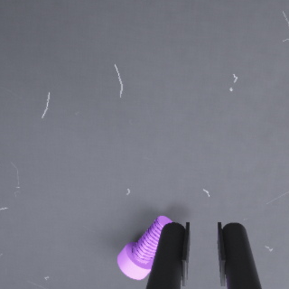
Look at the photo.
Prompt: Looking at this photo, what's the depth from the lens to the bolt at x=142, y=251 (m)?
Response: Around 0.265 m.

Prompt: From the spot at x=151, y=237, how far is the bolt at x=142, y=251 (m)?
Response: Around 0.014 m.

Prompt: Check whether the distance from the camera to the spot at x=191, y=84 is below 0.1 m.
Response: No.

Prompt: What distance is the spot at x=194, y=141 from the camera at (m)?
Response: Around 0.260 m.

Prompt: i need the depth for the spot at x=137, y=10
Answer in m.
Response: Around 0.246 m.

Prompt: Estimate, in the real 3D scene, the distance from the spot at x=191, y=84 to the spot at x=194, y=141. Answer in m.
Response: Around 0.046 m.

